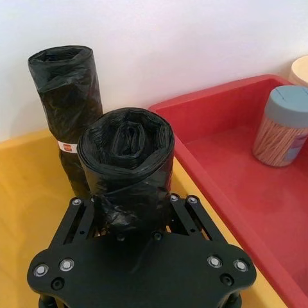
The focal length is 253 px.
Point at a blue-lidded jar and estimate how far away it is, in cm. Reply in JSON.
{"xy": [286, 124], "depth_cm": 25.6}
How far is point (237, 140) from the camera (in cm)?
33.8
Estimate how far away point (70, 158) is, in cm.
22.4
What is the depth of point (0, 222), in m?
0.234
